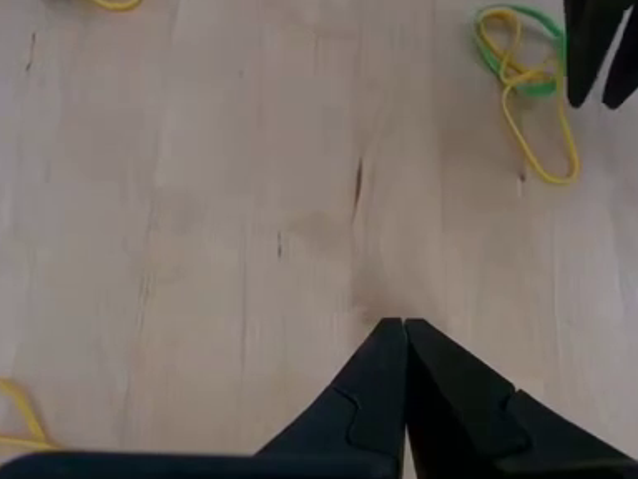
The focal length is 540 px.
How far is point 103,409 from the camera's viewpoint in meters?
0.221

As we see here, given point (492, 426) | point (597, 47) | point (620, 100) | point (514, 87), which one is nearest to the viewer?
point (492, 426)

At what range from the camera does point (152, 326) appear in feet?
0.767

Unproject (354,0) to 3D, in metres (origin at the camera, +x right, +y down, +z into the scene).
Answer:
(0.020, -0.133, 0.302)

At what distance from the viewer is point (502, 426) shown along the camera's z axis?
62 millimetres

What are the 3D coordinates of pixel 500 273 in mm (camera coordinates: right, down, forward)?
(90, 17, 262)

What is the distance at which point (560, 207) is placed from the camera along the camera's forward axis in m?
0.278

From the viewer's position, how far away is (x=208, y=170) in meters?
0.260

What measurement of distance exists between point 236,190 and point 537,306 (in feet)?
0.513

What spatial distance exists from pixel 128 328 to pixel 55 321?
3.0cm

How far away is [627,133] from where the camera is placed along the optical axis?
29.9cm

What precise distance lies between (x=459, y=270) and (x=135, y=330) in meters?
0.152

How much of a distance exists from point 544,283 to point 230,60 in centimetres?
19.5

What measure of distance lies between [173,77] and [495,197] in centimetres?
17.4

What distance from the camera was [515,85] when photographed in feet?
0.978

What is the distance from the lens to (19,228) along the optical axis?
24.0cm

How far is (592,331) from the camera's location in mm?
259

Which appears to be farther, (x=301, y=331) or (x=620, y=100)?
(x=620, y=100)

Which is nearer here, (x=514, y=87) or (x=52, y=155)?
(x=52, y=155)

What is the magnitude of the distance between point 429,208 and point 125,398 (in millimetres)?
164

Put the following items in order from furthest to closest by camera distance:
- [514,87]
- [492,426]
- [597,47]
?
[514,87] > [597,47] > [492,426]

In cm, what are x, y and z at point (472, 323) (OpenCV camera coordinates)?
(7.3, 4.0, 25.3)

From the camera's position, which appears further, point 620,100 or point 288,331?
point 620,100
